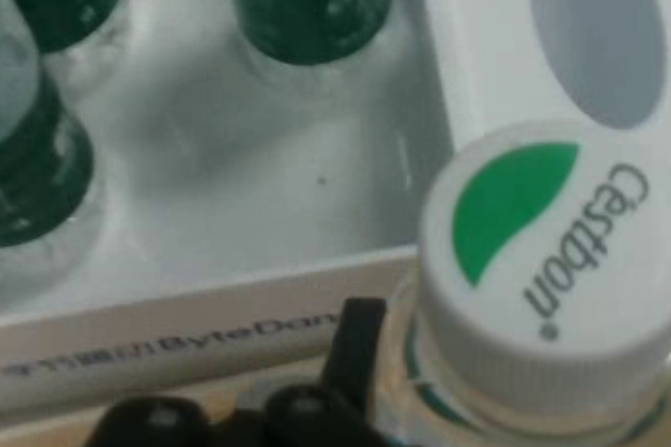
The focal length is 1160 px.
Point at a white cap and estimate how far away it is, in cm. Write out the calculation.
Position in the image: (556, 257)
Edge pixels: (560, 120), (560, 436)
Size in pixels = 436 - 120 = 316 px
Real size: about 3.9 cm
Depth = focal length * real size / size in pixels = 1160 * 3.9 / 316 = 14.3 cm
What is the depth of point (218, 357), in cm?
39.7
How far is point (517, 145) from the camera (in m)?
0.145
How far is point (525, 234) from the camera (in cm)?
13.8
